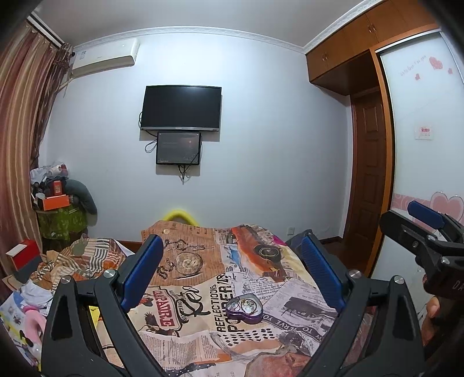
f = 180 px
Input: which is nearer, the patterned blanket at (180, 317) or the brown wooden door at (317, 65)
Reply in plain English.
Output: I'd say the patterned blanket.
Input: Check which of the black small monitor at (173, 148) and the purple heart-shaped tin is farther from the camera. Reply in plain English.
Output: I think the black small monitor.
